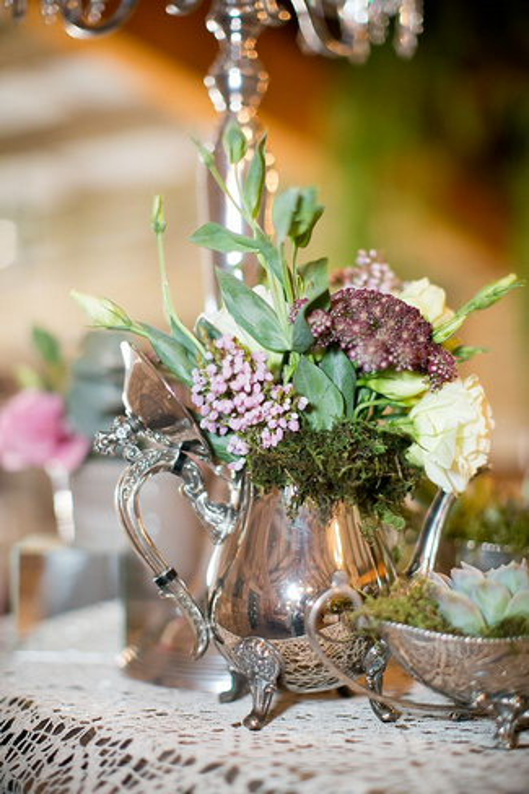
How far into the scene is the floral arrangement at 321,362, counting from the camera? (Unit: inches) Estimated at 34.8 in.
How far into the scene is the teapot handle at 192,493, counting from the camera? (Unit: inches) Estimated at 36.7 in.
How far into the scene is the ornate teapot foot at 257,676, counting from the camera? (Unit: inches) Estimated at 34.5 in.
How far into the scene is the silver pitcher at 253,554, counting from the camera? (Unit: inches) Estimated at 35.2 in.
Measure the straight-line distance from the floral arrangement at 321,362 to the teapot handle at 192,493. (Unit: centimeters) Close to 12.5 cm.
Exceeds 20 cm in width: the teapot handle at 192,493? no
